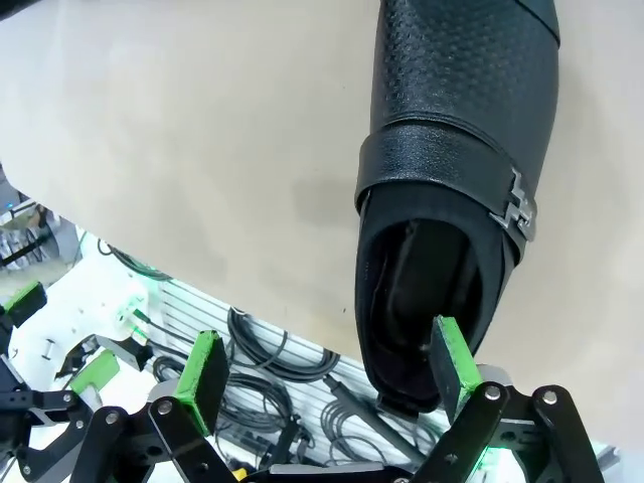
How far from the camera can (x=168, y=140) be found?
31.4cm

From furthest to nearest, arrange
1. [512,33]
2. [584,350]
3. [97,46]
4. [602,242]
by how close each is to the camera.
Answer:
[97,46]
[584,350]
[602,242]
[512,33]

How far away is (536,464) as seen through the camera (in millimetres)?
77

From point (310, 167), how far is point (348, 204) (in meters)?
0.038

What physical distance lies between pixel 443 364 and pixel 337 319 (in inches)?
7.49

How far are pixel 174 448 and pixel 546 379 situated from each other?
0.260 m

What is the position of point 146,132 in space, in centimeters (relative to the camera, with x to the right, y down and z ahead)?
(-16.2, -11.5, 32.0)

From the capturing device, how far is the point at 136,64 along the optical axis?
0.916 ft

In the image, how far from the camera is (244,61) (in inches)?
9.42

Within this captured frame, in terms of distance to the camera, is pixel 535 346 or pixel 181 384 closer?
pixel 181 384

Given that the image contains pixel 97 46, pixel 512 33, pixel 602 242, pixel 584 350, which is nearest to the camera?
pixel 512 33

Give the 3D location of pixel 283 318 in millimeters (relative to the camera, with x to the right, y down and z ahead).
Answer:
(-28, 63, 337)

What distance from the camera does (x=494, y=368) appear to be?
10.3 centimetres

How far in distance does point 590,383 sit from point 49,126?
58.5cm

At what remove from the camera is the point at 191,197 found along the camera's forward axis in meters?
0.330

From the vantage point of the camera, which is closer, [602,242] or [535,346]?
[602,242]

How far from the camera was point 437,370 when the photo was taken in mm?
119

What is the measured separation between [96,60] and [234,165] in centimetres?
18.4

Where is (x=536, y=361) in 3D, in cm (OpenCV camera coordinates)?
(16.2, 8.0, 22.2)

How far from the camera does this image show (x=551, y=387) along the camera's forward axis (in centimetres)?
8.5

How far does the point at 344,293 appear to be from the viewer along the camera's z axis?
0.285 meters

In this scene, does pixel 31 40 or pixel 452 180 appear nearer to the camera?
pixel 452 180

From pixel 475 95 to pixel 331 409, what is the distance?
57.9 centimetres
